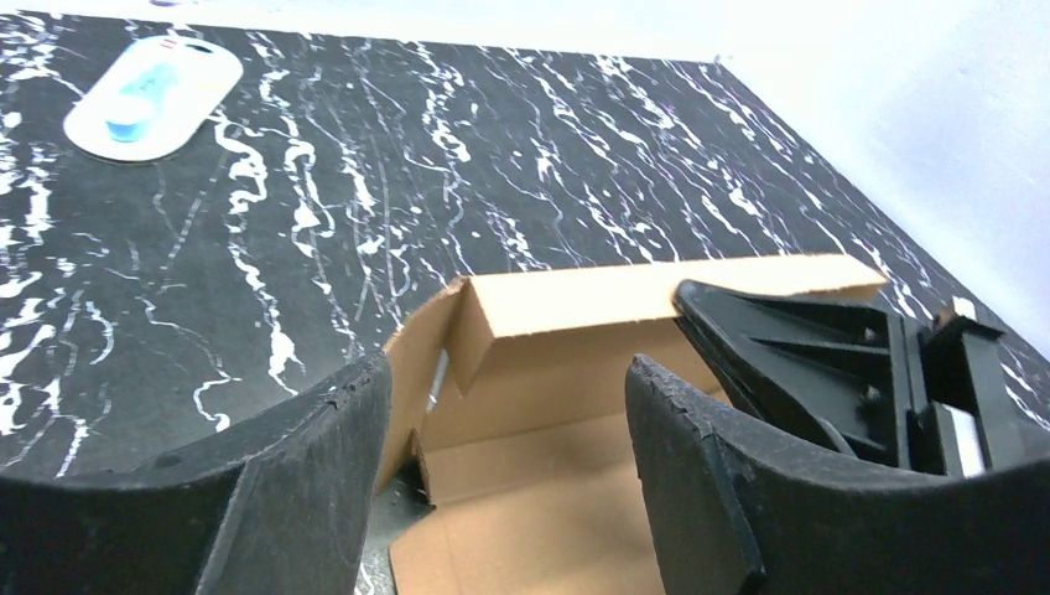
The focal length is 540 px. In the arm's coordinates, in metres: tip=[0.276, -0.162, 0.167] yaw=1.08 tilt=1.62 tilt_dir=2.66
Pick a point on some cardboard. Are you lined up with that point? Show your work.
Cardboard: at (515, 489)
Where the gripper would land, going straight down: (410, 543)
Gap right in the picture ≈ 0.053 m
Gap up in the picture ≈ 0.033 m
Picture right, in the arm's axes = (cos(yaw), sin(yaw)) = (cos(1.08), sin(1.08)) = (0.471, 0.882)
Picture up, in the arm's axes = (-sin(yaw), cos(yaw)) = (-0.882, 0.471)
Move = gap right · picture right + gap up · picture up = 0.053 · (0.471, 0.882) + 0.033 · (-0.882, 0.471) = (-0.004, 0.062) m
New position = tip + move = (0.276, -0.162) + (-0.004, 0.062) = (0.272, -0.100) m
Length of the move = √((-0.004)² + 0.062²) = 0.062 m
Lined up (within 0.02 m)? 0.062 ≥ 0.02, so no
